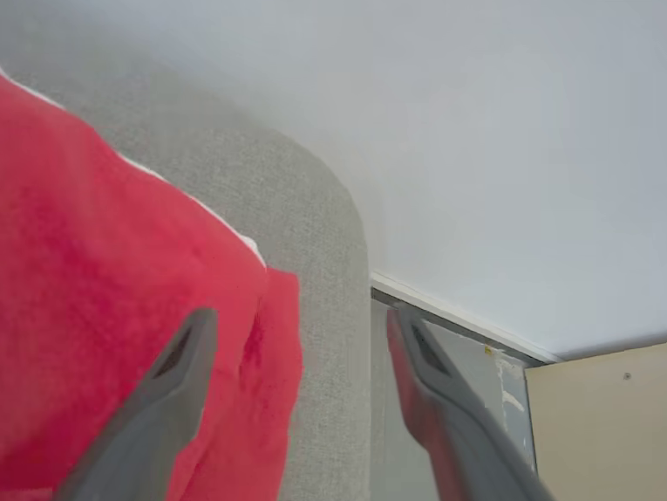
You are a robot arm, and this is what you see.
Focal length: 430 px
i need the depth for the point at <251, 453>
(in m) 0.170 m
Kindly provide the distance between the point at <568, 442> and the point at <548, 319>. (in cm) 28.9 cm
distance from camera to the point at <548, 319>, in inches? 29.0 in
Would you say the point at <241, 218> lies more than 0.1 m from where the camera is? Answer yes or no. Yes
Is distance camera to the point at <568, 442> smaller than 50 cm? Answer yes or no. No
